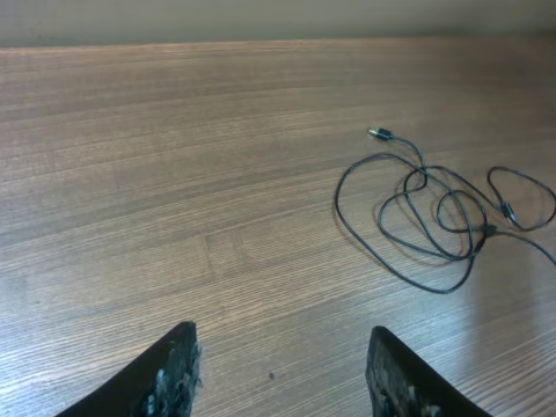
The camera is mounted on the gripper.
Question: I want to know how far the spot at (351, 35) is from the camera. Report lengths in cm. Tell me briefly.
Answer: The distance between the lens and the spot at (351, 35) is 61.9 centimeters.

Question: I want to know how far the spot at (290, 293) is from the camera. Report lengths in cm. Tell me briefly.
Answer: The distance between the lens and the spot at (290, 293) is 39.3 centimeters.

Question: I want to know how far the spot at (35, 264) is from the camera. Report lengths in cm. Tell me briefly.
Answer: The distance between the lens and the spot at (35, 264) is 34.7 centimeters.

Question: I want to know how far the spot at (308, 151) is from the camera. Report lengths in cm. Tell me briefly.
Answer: The distance between the lens and the spot at (308, 151) is 48.3 centimeters.

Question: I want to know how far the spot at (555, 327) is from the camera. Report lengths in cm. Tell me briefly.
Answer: The distance between the lens and the spot at (555, 327) is 45.5 centimeters.

